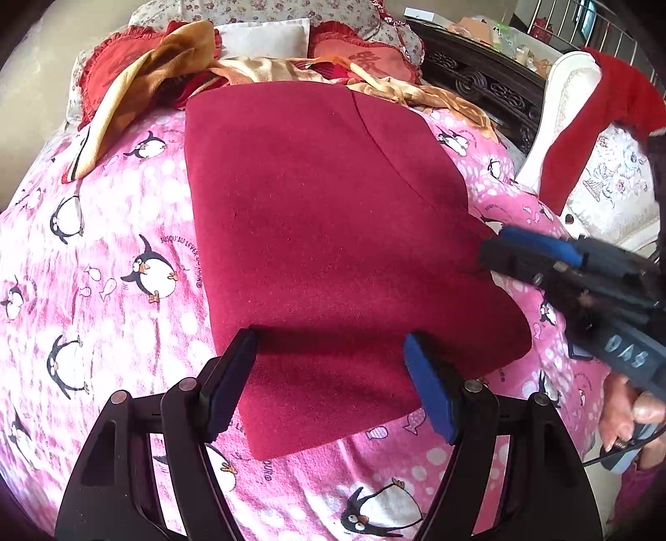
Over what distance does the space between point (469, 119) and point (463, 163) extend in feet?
0.870

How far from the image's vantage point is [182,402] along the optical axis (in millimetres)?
62

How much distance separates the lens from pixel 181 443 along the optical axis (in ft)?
0.154

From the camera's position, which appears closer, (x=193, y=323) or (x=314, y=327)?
(x=314, y=327)

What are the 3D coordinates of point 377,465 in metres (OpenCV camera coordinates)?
(0.030, 0.121, 0.125)

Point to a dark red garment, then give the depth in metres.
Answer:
(333, 233), 0.134 metres

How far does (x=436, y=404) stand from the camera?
0.073 m

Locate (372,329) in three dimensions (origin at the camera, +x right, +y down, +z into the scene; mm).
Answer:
(21, 28, 122)

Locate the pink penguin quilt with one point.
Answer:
(104,233)

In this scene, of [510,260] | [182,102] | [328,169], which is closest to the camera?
[510,260]

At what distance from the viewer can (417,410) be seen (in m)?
0.144

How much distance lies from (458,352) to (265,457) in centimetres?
12.0

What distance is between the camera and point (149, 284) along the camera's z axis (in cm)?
16.3

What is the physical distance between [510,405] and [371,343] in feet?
0.238

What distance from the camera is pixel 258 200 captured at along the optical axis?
0.136 meters

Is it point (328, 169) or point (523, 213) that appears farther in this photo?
point (523, 213)

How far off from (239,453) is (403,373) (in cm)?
10.7

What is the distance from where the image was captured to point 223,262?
0.129m

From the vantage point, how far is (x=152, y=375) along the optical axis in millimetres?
132
